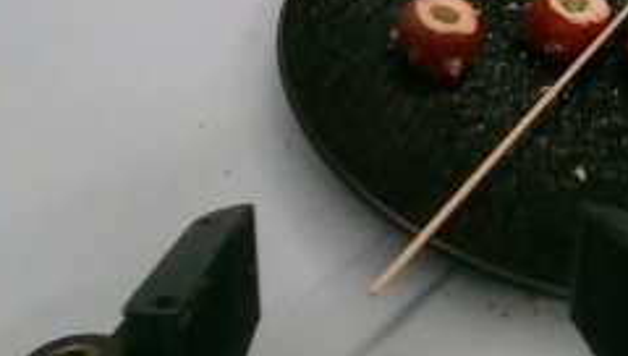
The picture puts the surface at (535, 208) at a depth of 17.0 cm.
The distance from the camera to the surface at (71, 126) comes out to 20.6 cm.
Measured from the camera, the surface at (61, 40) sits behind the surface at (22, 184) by 4.1 cm.
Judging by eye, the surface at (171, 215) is 18.4 cm from the camera.
